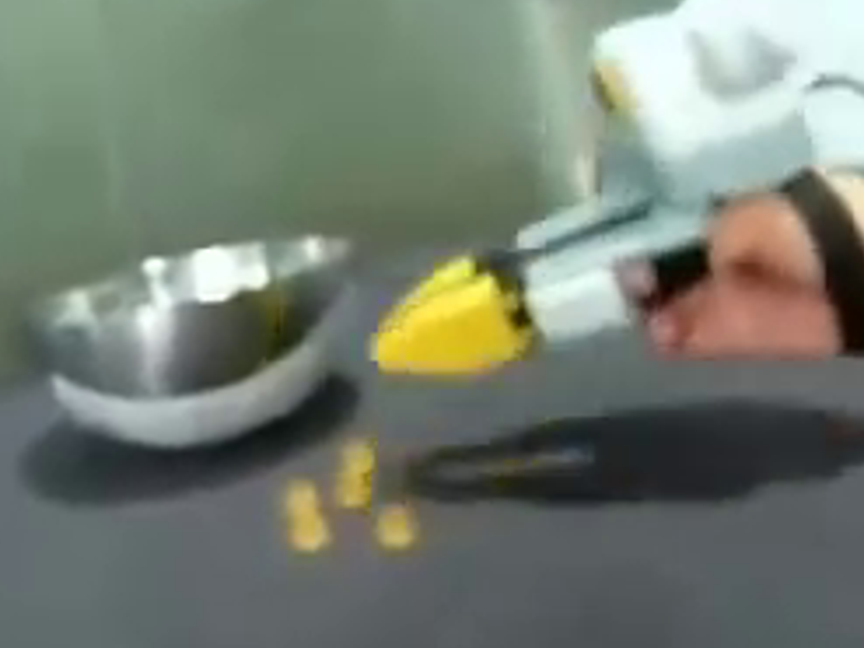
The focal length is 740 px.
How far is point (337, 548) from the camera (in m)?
0.28
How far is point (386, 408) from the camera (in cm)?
41.1
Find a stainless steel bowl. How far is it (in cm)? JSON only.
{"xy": [194, 324], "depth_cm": 31.8}
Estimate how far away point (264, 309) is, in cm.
32.9
